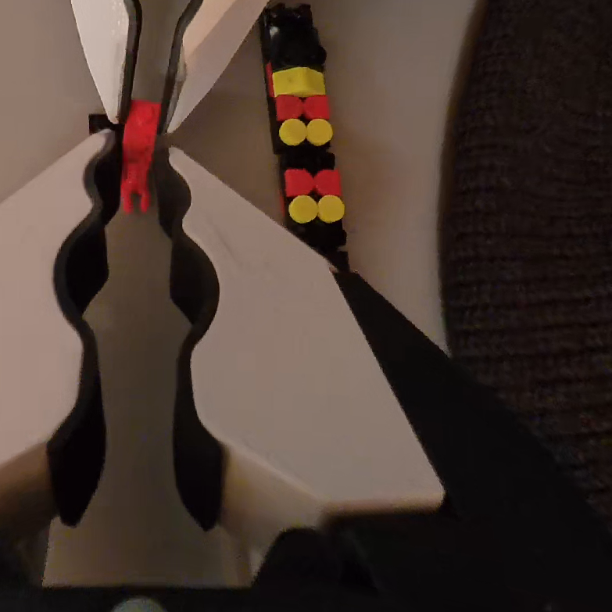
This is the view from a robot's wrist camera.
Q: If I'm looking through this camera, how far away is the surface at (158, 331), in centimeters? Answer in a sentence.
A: The z-distance from the camera to the surface at (158, 331) is 17.3 cm.
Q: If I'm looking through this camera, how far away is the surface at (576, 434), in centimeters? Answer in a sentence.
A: The z-distance from the camera to the surface at (576, 434) is 18.1 cm.
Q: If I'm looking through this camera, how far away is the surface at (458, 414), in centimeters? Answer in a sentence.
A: The z-distance from the camera to the surface at (458, 414) is 8.3 cm.
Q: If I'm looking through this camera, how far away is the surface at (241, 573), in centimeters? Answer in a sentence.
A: The z-distance from the camera to the surface at (241, 573) is 17.3 cm.
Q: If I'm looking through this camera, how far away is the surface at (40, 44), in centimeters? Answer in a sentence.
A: The z-distance from the camera to the surface at (40, 44) is 17.1 cm.
